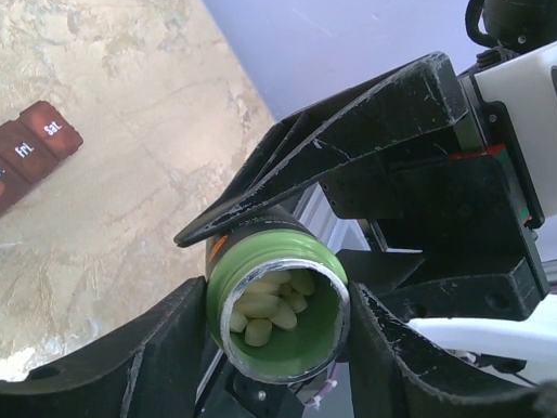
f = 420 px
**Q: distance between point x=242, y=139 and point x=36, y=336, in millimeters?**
319 millimeters

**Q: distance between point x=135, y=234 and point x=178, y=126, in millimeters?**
133 millimeters

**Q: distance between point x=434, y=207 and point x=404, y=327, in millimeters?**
79 millimeters

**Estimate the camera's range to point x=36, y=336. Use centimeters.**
28.1 centimeters

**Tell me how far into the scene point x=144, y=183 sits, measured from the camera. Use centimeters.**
38.8 centimeters

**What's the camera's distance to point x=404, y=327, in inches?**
3.9 inches

